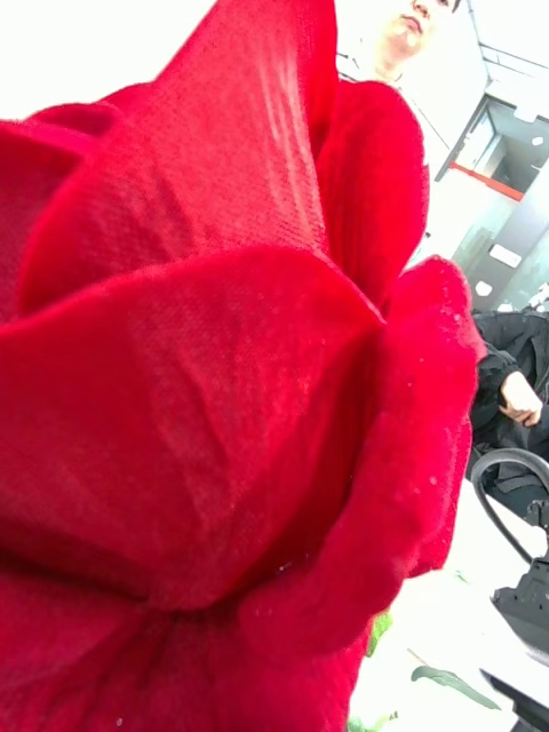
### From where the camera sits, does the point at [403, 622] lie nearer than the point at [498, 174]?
yes

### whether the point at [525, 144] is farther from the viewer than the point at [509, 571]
yes

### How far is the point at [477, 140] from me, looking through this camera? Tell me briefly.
Looks like 4.67 m.

